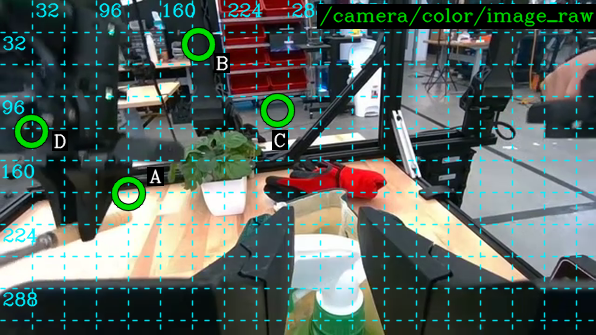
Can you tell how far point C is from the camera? Approximately 160.2 inches.
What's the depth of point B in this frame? Approximately 20.2 inches.
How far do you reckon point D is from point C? Approximately 155.2 inches.
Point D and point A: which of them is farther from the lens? Point A.
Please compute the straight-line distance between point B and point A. Approximately 12.6 inches.
